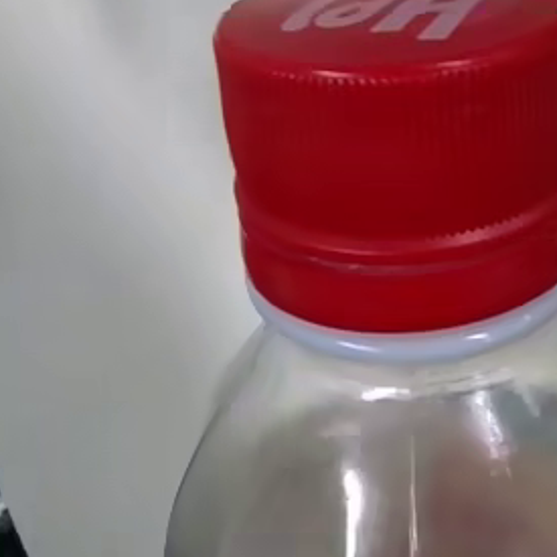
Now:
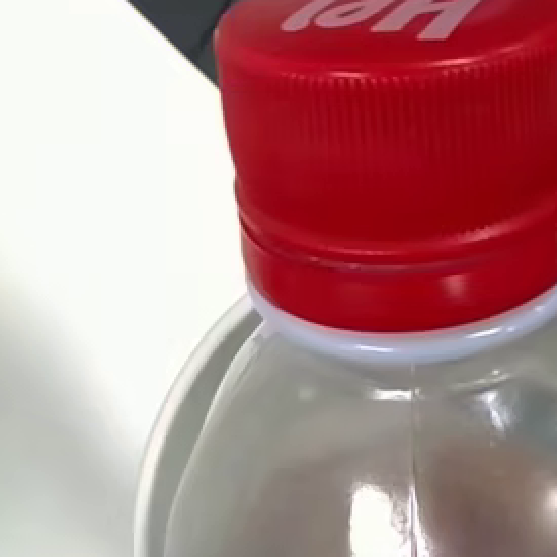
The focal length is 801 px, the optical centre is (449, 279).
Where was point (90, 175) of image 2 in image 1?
out of view
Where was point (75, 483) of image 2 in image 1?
out of view
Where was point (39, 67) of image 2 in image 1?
out of view
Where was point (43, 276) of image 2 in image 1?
out of view
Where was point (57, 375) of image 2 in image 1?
out of view
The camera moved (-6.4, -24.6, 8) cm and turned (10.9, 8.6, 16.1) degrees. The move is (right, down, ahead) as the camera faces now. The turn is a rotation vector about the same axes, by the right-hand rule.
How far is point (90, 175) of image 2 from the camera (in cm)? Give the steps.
In image 1: out of view, so can't triangulate
Depth ~ 56.0 cm
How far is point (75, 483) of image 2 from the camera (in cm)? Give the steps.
In image 1: out of view, so can't triangulate
Depth ~ 50.8 cm
